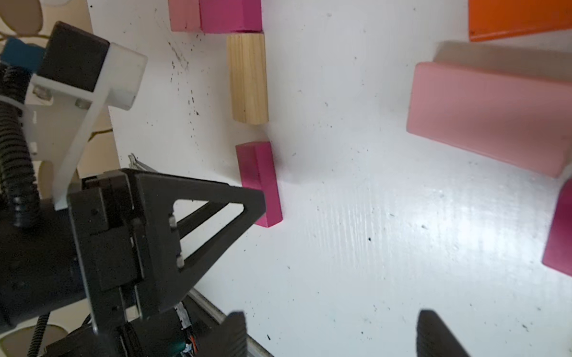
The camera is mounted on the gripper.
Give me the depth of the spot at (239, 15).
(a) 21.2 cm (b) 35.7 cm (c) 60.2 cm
a
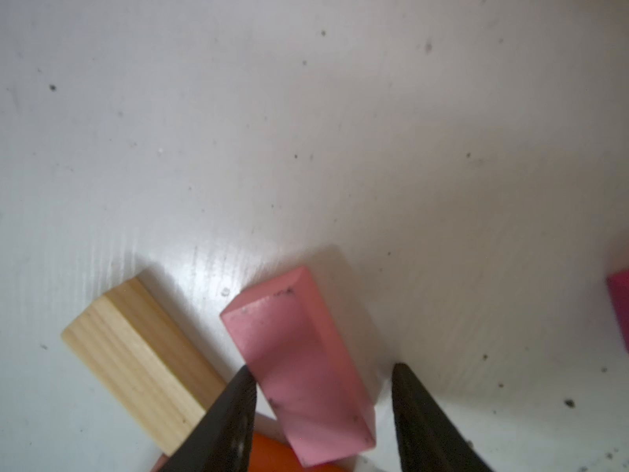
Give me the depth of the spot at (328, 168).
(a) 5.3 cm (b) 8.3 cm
b
